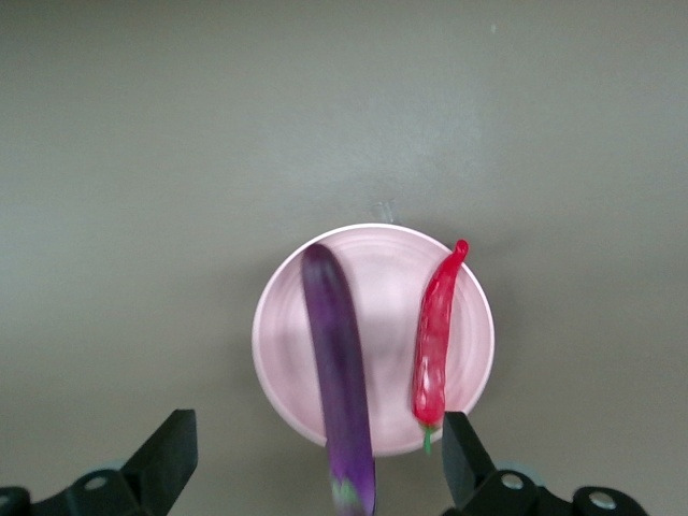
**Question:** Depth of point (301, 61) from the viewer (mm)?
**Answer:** 336 millimetres.

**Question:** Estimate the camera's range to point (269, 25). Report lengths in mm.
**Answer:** 335 millimetres.

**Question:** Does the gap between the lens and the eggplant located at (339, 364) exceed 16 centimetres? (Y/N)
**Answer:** Y.

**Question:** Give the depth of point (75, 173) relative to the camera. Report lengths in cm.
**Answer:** 35.6 centimetres.

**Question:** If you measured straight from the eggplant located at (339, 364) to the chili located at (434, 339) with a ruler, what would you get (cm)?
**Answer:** 8.0 centimetres.

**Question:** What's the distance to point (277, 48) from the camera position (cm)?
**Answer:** 33.6 centimetres.

